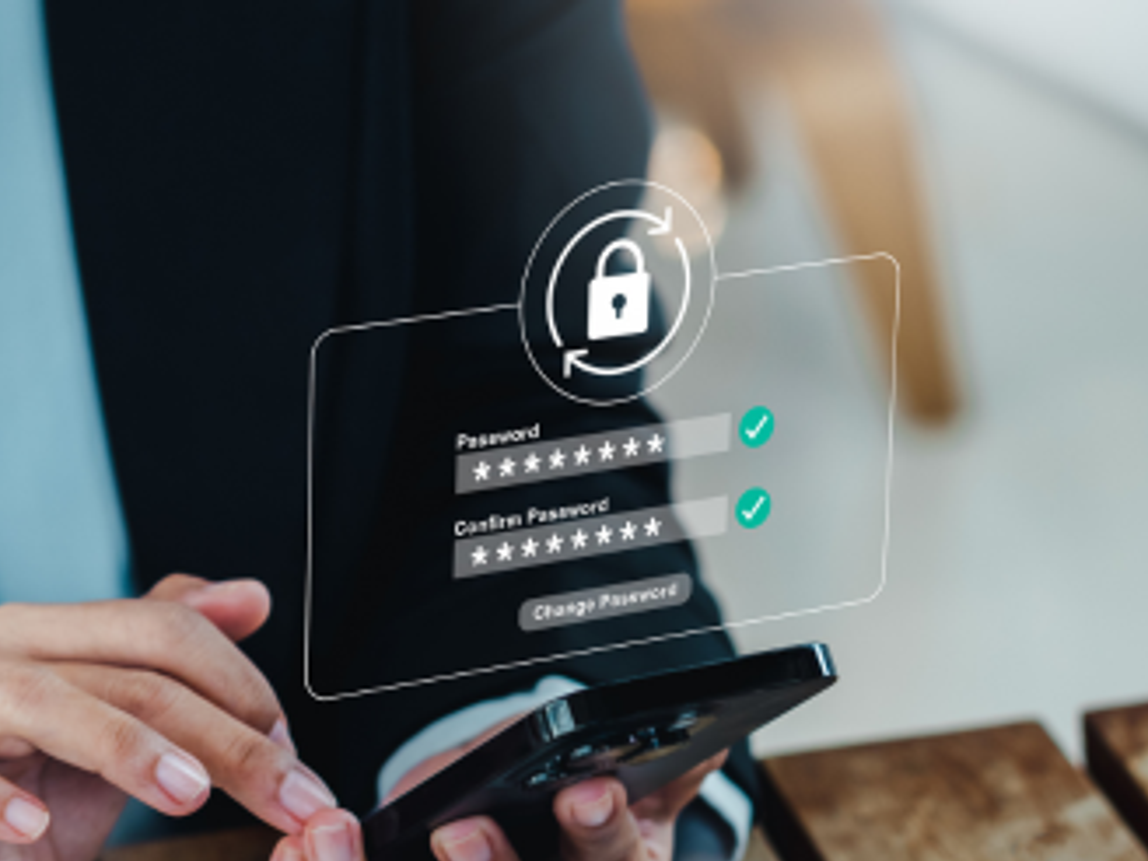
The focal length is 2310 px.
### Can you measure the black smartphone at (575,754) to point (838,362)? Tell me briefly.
5.9 inches or so.

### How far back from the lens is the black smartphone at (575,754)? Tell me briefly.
Roughly 24.5 inches from the viewpoint.

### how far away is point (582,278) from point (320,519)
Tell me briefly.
About 4.0 inches, straight-line.

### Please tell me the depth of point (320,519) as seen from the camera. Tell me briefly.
The depth is 25.7 inches.

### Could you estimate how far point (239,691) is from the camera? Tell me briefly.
That's 25.6 inches.

